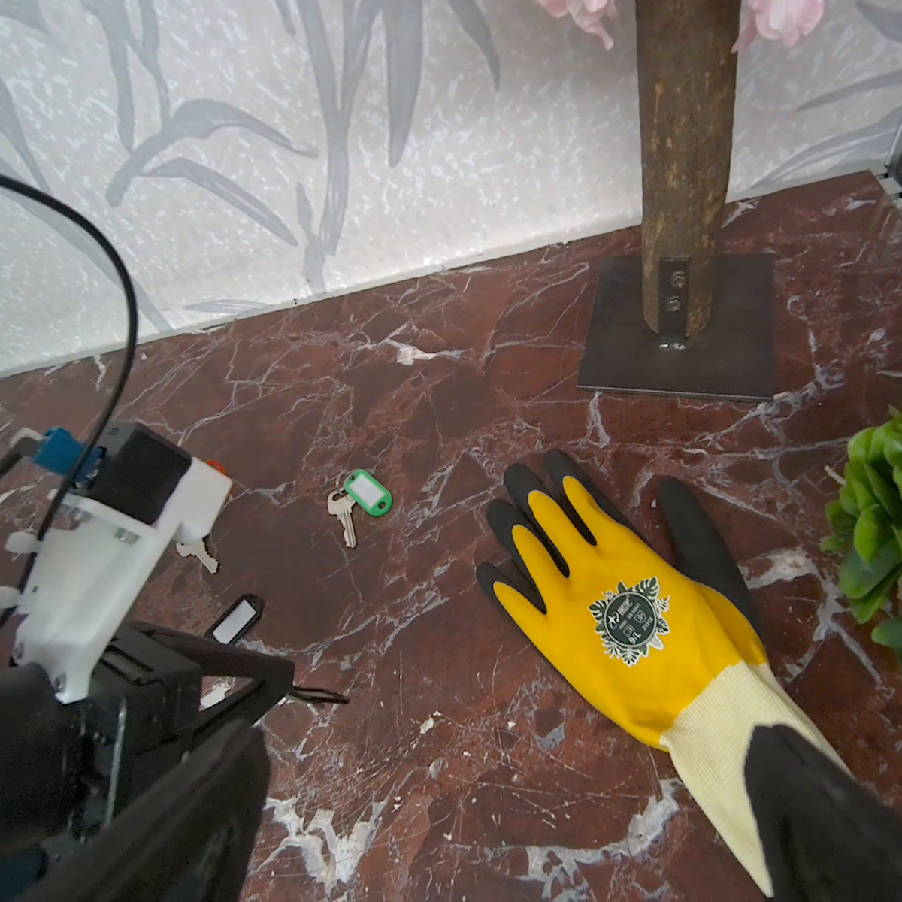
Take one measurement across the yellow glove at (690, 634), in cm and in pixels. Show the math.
Actual size ~ 10.4 cm
Endpoints: (604, 713), (744, 585)
Size in the image = sqrt((744 - 604)**2 + (713 - 585)**2) = 190 px
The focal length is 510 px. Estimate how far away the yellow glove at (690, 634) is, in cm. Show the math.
Depth = focal length * actual size / size in the image = 510 * 10.4 / 190 = 27.9 cm
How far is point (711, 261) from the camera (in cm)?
34.9
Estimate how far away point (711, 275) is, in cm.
36.1
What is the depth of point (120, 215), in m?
0.506
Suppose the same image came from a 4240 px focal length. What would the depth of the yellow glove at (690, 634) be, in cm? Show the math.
Depth = focal length * actual size / size in the image = 4240 * 10.4 / 190 = 232.1 cm
